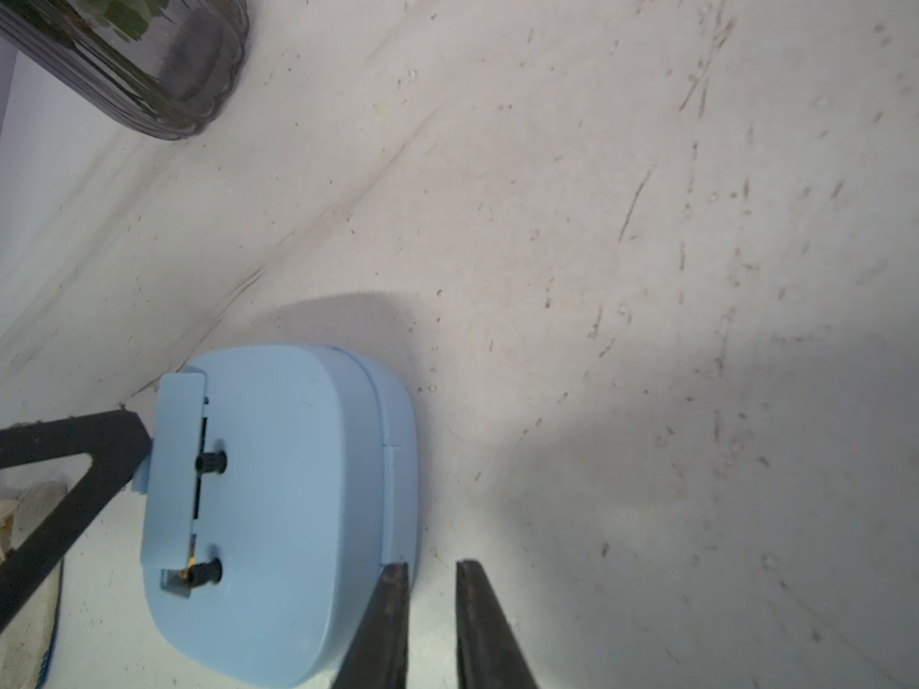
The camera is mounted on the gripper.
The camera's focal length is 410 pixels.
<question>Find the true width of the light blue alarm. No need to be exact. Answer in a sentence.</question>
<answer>It's about 9 cm across.</answer>
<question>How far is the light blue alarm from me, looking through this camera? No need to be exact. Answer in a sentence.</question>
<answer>I'd say 11 cm.</answer>
